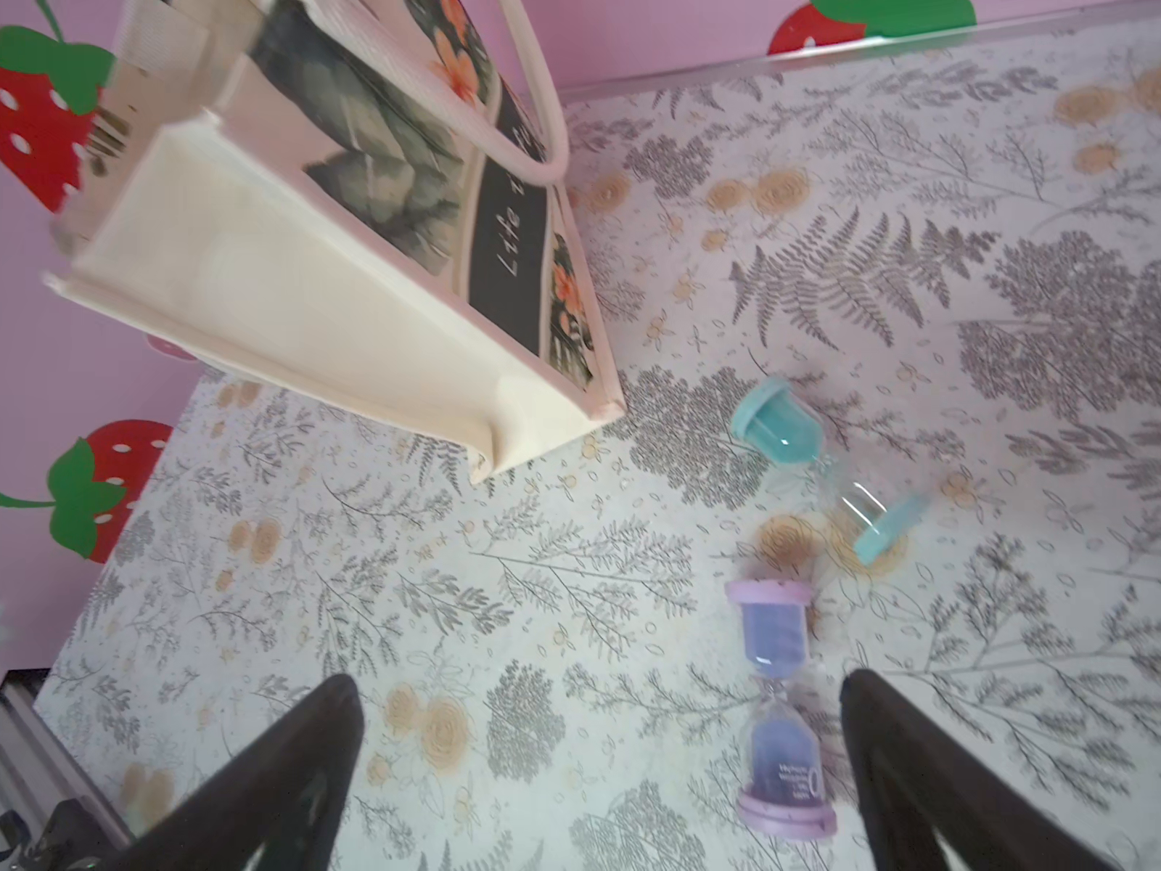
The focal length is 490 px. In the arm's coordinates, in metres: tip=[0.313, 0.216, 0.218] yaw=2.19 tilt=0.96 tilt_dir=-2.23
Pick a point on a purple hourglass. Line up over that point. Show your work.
Purple hourglass: pixel (781, 708)
Going straight down, the gripper lands at: (740, 684)
Error right in the image ≈ 0.022 m
Error up in the image ≈ -0.009 m
Image right, in the arm's axes = (cos(yaw), sin(yaw)) = (cos(2.19), sin(2.19)) = (-0.580, 0.814)
Image up, in the arm's axes = (-sin(yaw), cos(yaw)) = (-0.814, -0.580)
Move = error right · image right + error up · image up = 0.022 · (-0.580, 0.814) + (-0.009) · (-0.814, -0.580) = (-0.005, 0.023) m
Goal = tip + move = (0.313, 0.216) + (-0.005, 0.023) = (0.308, 0.239) m
Distance to move = √((-0.005)² + 0.023²) = 0.024 m
Lined up to begin with (within 0.02 m)? 0.024 ≥ 0.02, so no
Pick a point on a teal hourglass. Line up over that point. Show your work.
Teal hourglass: pixel (784, 426)
Going straight down, the gripper lands at: (740, 684)
Error right in the image ≈ 0.042 m
Error up in the image ≈ 0.123 m
Image right, in the arm's axes = (cos(yaw), sin(yaw)) = (cos(2.19), sin(2.19)) = (-0.580, 0.814)
Image up, in the arm's axes = (-sin(yaw), cos(yaw)) = (-0.814, -0.580)
Move = error right · image right + error up · image up = 0.042 · (-0.580, 0.814) + 0.123 · (-0.814, -0.580) = (-0.124, -0.037) m
Goal = tip + move = (0.313, 0.216) + (-0.124, -0.037) = (0.189, 0.179) m
Distance to move = √((-0.124)² + (-0.037)²) = 0.129 m
Lined up to begin with (within 0.02 m)? 0.129 ≥ 0.02, so no
